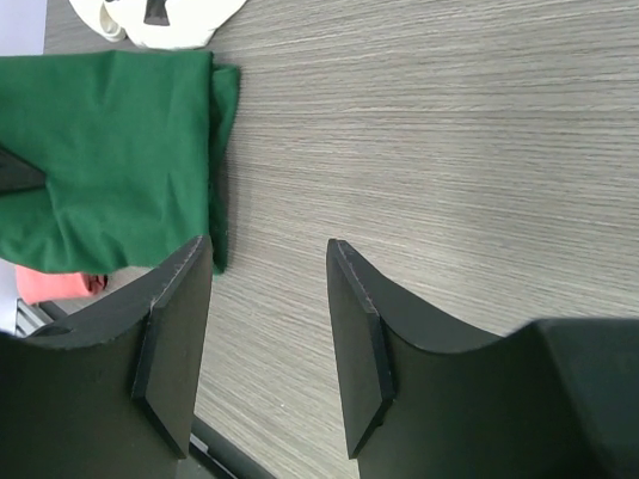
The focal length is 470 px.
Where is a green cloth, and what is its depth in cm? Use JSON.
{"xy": [124, 131], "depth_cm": 40.7}
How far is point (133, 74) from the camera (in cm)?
40.8
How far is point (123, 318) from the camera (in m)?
0.081
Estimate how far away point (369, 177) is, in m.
0.303
